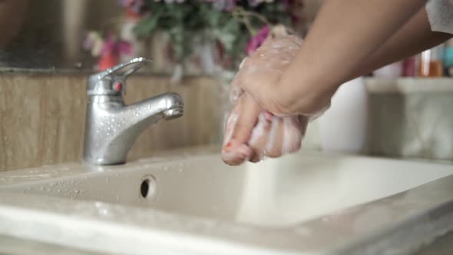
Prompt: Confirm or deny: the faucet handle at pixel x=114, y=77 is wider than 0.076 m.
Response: no

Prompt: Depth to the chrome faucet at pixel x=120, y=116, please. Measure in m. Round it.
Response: 1.2

